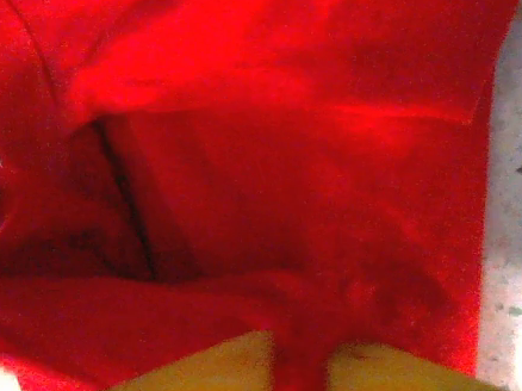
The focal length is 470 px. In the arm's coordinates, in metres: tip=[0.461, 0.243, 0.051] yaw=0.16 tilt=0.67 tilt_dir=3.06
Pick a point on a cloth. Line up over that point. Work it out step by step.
Cloth: pixel (227, 85)
Where the gripper would land: (364, 297)
Offset right in the picture ≈ -0.041 m
Offset up in the picture ≈ 0.048 m
Picture right, in the arm's axes = (cos(yaw), sin(yaw)) = (cos(0.16), sin(0.16)) = (0.987, 0.159)
Picture up, in the arm's axes = (-sin(yaw), cos(yaw)) = (-0.159, 0.987)
Move = offset right × picture right + offset up × picture up = -0.041 × (0.987, 0.159) + 0.048 × (-0.159, 0.987) = (-0.048, 0.041) m
Target = tip + move = (0.461, 0.243) + (-0.048, 0.041) = (0.413, 0.284) m
Length of the move = √((-0.048)² + 0.041²) = 0.063 m
Lined up already (within 0.02 m)? 0.063 ≥ 0.02, so no
